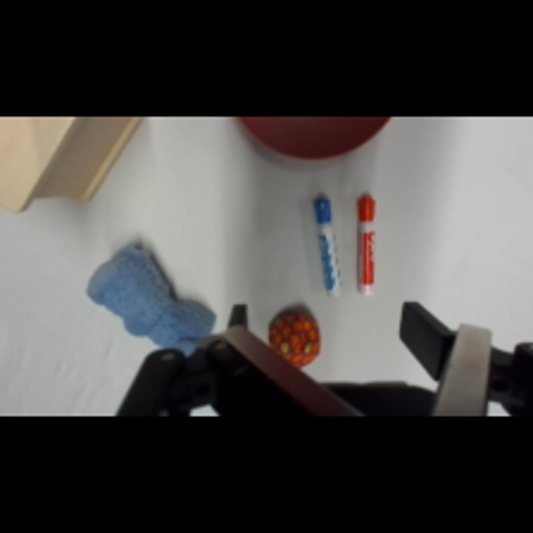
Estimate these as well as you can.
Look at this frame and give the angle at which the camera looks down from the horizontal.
75 degrees
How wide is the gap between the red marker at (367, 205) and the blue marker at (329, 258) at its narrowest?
1.0 in
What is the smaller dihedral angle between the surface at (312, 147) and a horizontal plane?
62 degrees
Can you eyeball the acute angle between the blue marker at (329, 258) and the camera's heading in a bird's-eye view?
9 degrees
